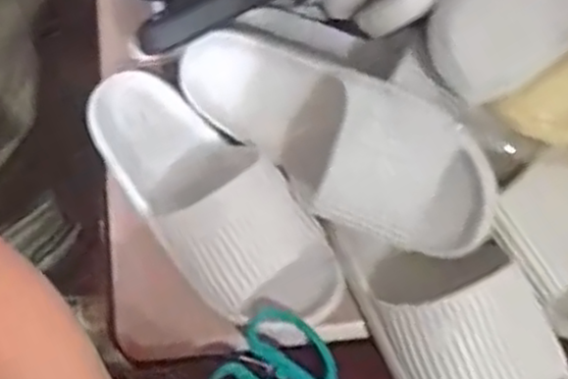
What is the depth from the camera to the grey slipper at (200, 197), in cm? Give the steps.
Opposite edges: (126, 72), (314, 324)
True span across the line of sight ≈ 24.2 cm
Span in the image = √((314 - 126)² + (324 - 72)²) = 314 px
Focal length ≈ 710 px
Distance from the camera = focal length · true span / span in the image = 710 · 24.2 / 314 = 54.7 cm
